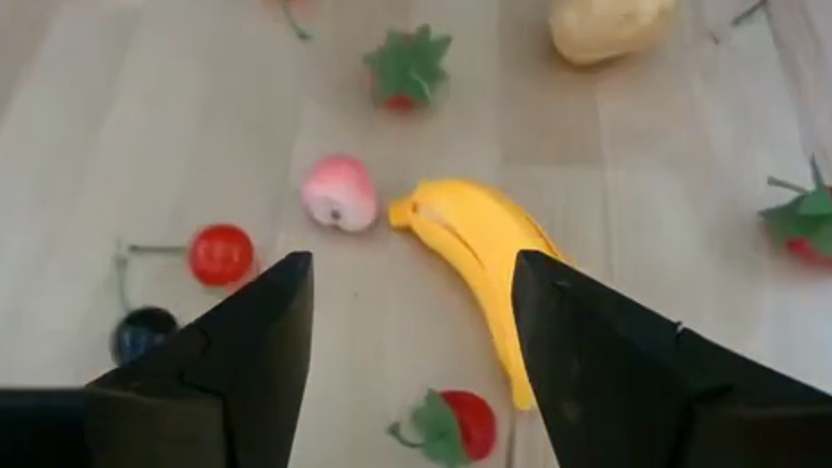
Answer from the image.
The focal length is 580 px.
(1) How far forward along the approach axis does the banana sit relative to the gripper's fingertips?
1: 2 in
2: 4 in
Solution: 2
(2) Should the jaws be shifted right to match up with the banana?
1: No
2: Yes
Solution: 2
